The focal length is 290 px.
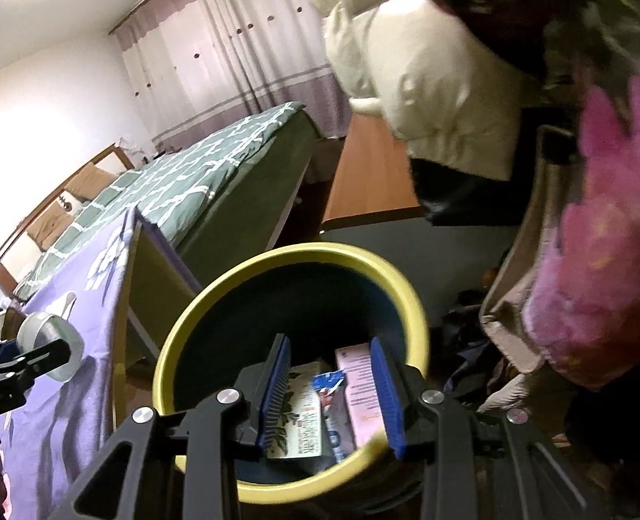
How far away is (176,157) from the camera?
2.039m

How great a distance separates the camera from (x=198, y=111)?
2654 millimetres

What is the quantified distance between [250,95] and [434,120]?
9.682 feet

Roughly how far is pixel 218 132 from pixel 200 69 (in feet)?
3.930

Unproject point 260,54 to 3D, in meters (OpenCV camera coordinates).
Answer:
(-0.591, -1.999, 2.214)

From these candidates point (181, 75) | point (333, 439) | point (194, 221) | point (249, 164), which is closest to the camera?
point (333, 439)

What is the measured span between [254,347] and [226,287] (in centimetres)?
7.9

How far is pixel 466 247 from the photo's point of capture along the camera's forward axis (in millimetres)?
495

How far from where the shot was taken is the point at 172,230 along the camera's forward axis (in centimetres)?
76.9

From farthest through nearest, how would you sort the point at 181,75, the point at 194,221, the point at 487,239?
the point at 181,75, the point at 194,221, the point at 487,239

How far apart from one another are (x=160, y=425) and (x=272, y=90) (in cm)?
295.0

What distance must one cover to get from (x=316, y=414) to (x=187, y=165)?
1559 millimetres

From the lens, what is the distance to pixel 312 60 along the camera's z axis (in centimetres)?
220.2

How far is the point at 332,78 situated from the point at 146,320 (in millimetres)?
2549

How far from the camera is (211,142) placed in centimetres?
174.6

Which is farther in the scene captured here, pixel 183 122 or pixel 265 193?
pixel 183 122

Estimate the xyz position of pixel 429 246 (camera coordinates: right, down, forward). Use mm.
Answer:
(209, -26, 518)

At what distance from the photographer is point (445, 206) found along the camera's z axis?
29.7cm

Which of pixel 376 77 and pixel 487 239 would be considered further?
pixel 487 239

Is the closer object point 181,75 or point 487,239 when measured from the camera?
point 487,239

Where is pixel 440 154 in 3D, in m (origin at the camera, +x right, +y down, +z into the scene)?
(0.077, -0.069, 0.165)

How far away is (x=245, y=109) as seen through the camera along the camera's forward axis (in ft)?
8.532

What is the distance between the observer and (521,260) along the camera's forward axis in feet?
0.522
